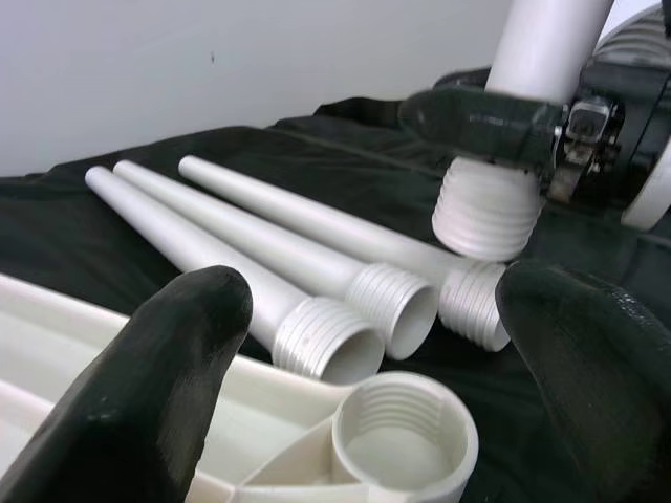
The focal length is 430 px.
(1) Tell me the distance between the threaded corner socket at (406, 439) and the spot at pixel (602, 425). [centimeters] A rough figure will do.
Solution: 13
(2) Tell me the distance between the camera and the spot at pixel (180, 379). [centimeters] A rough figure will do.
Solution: 6
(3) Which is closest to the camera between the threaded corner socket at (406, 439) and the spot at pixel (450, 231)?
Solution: threaded corner socket at (406, 439)
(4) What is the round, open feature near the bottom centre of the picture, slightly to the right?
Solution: A white threaded socket
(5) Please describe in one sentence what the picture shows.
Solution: Three white tubes with threaded ends lie on a black cloth behind a white plastic piece with a round threaded socket, while a dark gripper at the upper right holds a similar tube.
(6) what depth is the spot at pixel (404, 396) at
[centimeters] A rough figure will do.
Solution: 18
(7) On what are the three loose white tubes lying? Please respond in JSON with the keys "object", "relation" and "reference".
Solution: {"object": "three loose white tubes", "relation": "on", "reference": "black cloth"}
